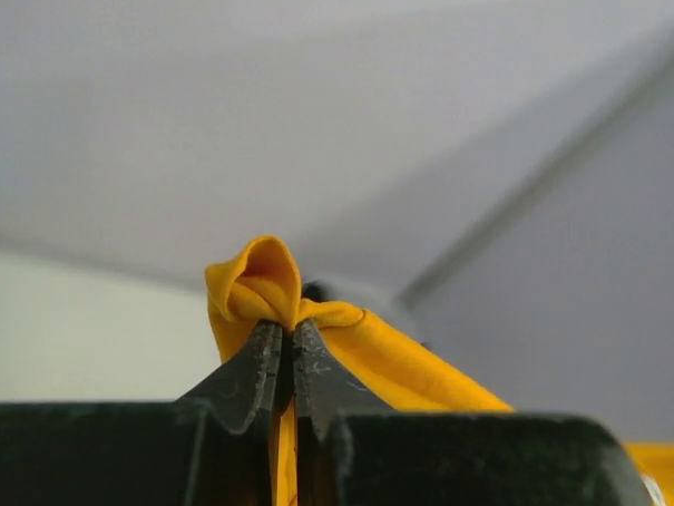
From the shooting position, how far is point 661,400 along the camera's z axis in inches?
30.23

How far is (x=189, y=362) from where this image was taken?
0.762 meters

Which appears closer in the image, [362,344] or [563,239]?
[362,344]

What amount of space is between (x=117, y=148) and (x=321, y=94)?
28.6cm

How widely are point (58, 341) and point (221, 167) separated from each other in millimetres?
339

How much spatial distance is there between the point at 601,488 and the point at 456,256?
106.3cm

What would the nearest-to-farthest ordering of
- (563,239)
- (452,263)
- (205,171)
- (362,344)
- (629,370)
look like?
1. (362,344)
2. (205,171)
3. (629,370)
4. (563,239)
5. (452,263)

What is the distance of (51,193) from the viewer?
626 mm

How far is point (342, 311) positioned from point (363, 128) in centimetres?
62.3

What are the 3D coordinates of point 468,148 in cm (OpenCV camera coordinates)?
(22.5, -18.0, 85.4)

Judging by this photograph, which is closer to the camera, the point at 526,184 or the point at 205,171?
the point at 205,171

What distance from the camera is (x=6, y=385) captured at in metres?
0.552

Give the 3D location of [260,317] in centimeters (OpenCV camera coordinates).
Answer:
(-2.2, 1.9, 13.7)

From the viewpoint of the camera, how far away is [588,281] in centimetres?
87.5

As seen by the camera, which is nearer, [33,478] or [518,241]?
[33,478]

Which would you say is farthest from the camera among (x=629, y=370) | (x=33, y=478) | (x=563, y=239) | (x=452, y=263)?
(x=452, y=263)

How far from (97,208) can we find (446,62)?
1.793 ft

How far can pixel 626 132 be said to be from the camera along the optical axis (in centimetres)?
88.8

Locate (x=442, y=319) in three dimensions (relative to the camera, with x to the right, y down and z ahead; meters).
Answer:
(0.226, 0.144, 1.060)

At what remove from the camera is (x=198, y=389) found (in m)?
0.084

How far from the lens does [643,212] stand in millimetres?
843

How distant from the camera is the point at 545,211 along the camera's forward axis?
3.139ft

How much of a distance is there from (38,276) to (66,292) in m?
0.046
